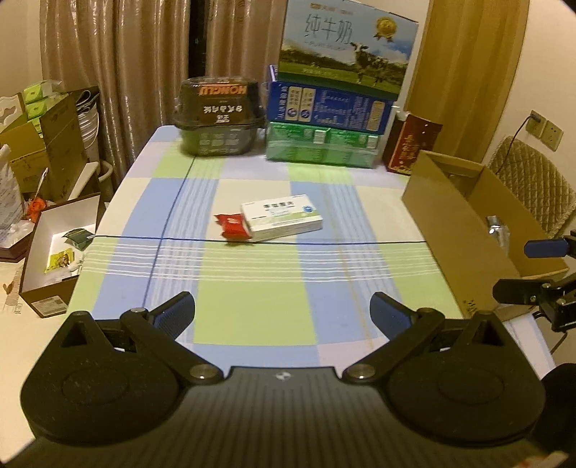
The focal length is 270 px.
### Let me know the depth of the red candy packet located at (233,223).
41.0 centimetres

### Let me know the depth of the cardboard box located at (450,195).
39.0 centimetres

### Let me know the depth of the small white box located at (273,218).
43.0 centimetres

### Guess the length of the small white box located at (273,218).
12.4 centimetres

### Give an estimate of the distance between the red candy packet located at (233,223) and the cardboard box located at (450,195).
36.6 centimetres

